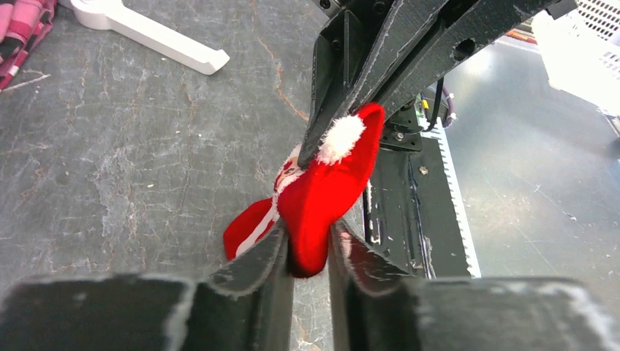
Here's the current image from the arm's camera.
The direct distance between the surface at (69, 55) and the surface at (126, 101) works out to 9.7cm.
The direct distance between the surface at (373, 105) and the surface at (12, 244) works out to 31.2cm.
The direct distance between the surface at (482, 16) and the surface at (267, 249) works out to 11.7cm.
Of the surface at (267, 249) and the surface at (126, 101), the one nearer the lens is the surface at (267, 249).
Comparing how far the surface at (415, 43) and the surface at (69, 55) are from the camera, the farther is the surface at (69, 55).
When the surface at (12, 244) and the surface at (482, 16) are compared by camera distance, the farther is the surface at (12, 244).
